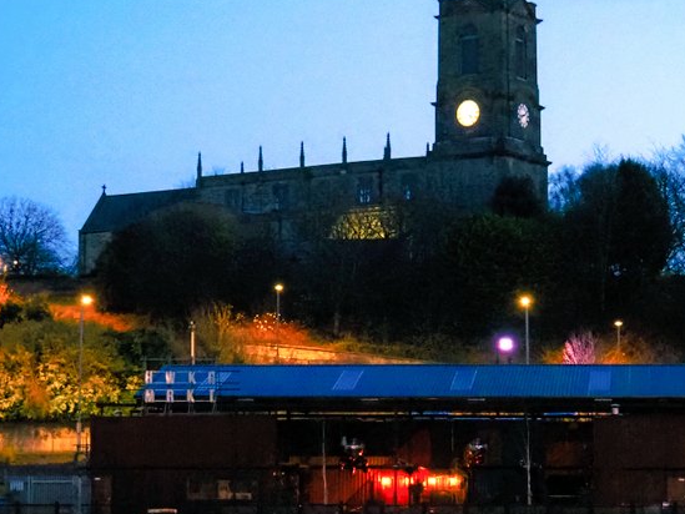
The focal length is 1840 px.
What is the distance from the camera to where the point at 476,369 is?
62.2 metres

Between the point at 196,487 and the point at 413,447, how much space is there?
9206 mm

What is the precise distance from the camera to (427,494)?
61053 millimetres

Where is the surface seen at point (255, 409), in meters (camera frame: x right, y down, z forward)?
(-2.90, 5.07, 60.78)

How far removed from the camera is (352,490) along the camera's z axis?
6195 cm

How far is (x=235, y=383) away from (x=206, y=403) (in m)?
1.20

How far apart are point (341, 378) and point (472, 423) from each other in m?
5.68

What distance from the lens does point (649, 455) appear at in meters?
56.4

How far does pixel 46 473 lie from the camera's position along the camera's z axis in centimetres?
7383

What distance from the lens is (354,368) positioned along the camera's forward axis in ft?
206

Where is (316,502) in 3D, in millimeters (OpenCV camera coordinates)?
(-879, 8185, 61030)

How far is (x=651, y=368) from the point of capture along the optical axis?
61209mm

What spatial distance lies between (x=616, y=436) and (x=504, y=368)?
244 inches

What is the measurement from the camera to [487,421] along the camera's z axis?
6383 cm

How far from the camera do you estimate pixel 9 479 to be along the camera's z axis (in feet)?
230

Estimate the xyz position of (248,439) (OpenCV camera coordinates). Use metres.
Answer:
(-2.97, 5.80, 58.15)

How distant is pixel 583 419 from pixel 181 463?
13298 mm

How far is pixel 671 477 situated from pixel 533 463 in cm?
693
